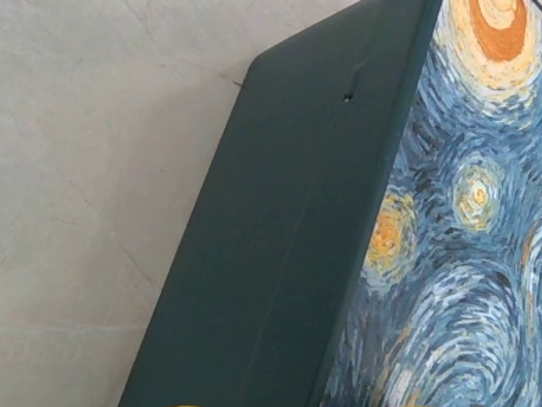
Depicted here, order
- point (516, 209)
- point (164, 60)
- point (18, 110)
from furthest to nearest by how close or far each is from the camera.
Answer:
point (164, 60)
point (18, 110)
point (516, 209)

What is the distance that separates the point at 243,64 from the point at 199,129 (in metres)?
0.03

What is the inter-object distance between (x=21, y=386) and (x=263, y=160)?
78 mm

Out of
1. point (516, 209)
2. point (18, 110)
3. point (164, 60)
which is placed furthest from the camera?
point (164, 60)

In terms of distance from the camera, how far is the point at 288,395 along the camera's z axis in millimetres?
84

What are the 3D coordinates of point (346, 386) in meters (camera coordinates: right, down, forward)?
(0.012, 0.029, 0.084)

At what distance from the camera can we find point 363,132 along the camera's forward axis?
98 millimetres

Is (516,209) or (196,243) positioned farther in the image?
(196,243)

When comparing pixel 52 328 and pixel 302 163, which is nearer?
pixel 302 163

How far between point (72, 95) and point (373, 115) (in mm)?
79

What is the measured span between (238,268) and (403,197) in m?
0.04

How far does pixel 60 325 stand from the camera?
0.13 m

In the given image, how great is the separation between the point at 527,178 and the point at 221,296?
69 mm

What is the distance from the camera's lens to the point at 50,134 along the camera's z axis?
134mm

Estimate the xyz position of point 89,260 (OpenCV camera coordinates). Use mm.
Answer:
(-45, 14, 137)

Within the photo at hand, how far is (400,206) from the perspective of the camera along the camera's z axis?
92 millimetres

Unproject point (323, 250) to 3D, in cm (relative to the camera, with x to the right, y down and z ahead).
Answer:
(0.9, 0.8, 9.3)

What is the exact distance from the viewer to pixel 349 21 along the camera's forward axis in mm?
120

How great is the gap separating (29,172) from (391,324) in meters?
0.09

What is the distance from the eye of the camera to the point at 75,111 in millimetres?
138

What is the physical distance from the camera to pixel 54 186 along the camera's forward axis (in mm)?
134

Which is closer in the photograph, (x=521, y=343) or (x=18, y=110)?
(x=521, y=343)

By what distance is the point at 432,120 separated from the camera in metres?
0.10
